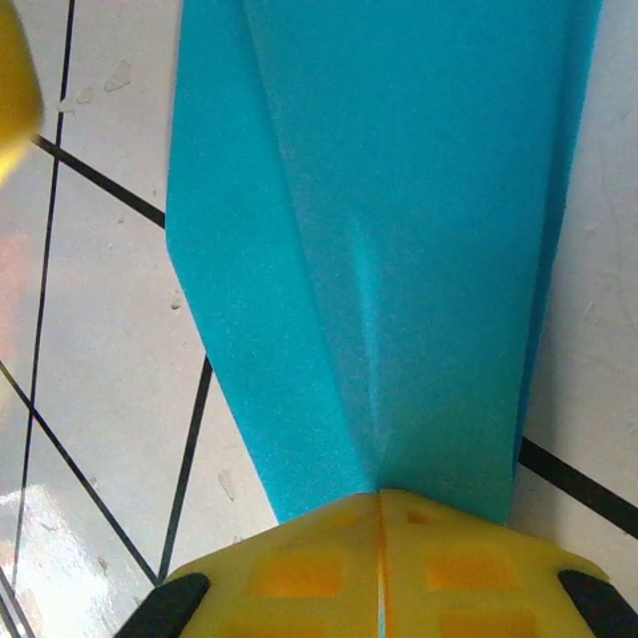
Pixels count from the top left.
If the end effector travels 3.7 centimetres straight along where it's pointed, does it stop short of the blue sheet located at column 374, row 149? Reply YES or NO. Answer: NO
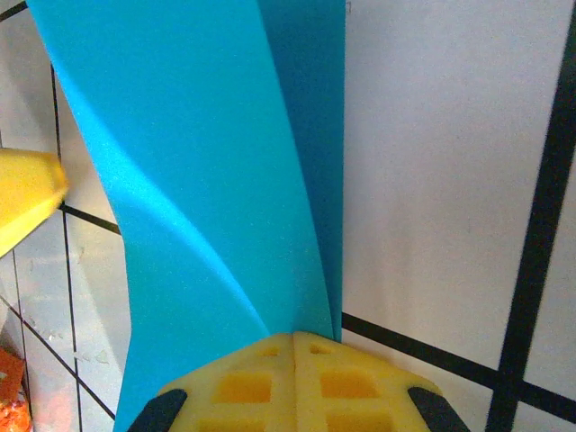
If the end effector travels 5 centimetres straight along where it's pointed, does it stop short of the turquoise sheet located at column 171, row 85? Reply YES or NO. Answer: NO
